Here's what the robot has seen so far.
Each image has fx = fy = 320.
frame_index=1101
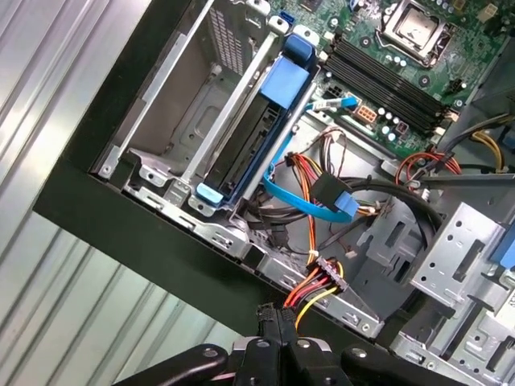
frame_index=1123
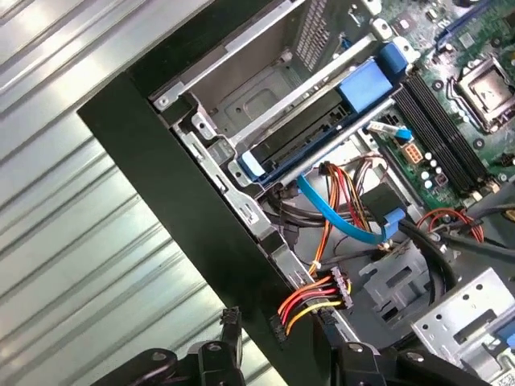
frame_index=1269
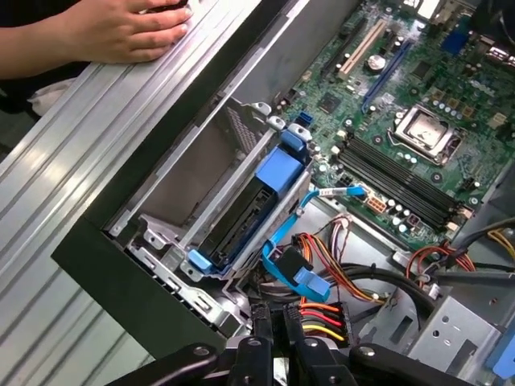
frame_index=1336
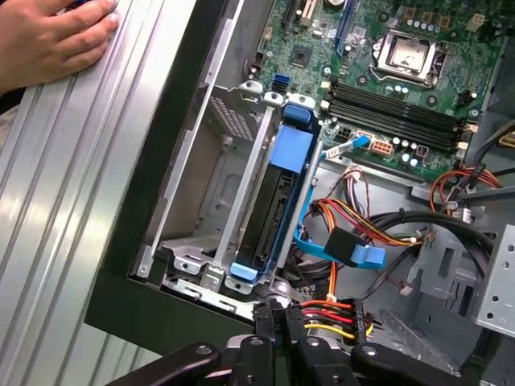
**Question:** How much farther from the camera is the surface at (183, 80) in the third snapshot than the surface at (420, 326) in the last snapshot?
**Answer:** 12.2 centimeters

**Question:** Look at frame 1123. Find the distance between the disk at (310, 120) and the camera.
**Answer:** 19.5 centimeters

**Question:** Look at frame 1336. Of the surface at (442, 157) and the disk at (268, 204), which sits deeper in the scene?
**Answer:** The surface at (442, 157)

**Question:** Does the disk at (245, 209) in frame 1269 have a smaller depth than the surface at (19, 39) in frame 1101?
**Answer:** Yes

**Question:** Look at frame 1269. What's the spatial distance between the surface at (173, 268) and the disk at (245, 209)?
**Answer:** 6.4 centimeters

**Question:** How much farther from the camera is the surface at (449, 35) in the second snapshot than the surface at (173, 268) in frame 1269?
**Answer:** 10.6 centimeters

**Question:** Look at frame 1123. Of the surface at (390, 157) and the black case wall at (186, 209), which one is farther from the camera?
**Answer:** The surface at (390, 157)

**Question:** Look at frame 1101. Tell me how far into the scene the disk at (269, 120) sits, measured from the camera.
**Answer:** 20.2 centimeters

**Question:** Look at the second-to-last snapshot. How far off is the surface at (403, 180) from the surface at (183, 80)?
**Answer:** 31.0 centimeters

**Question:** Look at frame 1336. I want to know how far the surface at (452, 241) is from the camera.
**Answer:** 28.4 centimeters

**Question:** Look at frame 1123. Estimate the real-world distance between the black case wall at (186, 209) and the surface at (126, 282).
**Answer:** 22.8 centimeters

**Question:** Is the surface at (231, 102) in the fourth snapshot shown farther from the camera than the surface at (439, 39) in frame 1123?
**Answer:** No

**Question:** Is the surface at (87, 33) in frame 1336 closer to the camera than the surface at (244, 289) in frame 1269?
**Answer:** No

